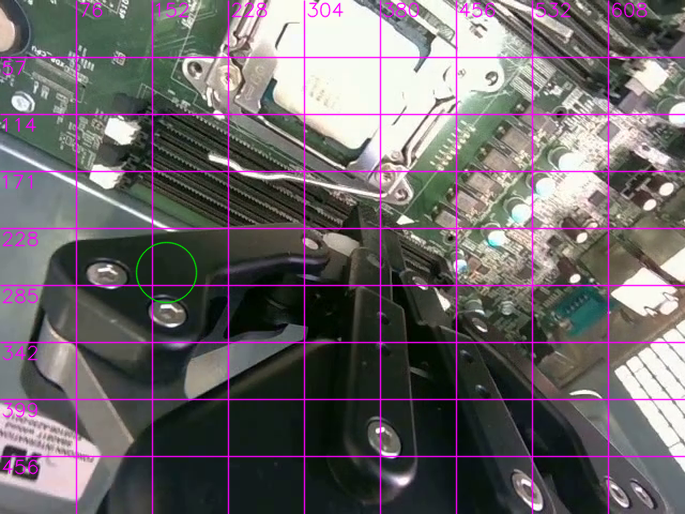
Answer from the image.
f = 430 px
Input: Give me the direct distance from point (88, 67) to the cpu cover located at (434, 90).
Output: 12.8 centimetres
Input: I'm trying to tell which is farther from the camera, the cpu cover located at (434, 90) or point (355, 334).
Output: Farther: the cpu cover located at (434, 90)
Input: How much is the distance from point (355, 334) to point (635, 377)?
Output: Best guess: 15.9 centimetres.
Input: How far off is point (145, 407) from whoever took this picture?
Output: Point (145, 407) sits about 6.4 centimetres away.
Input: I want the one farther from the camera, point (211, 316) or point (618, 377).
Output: Looks like point (618, 377).
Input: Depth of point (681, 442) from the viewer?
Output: The depth is 15.4 centimetres.
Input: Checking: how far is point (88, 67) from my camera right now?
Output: Maybe 15.6 centimetres.
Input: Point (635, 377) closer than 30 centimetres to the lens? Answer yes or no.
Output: Yes
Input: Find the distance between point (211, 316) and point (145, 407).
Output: It comes to 2.9 centimetres.
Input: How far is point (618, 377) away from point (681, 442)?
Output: About 3.4 centimetres, straight-line.
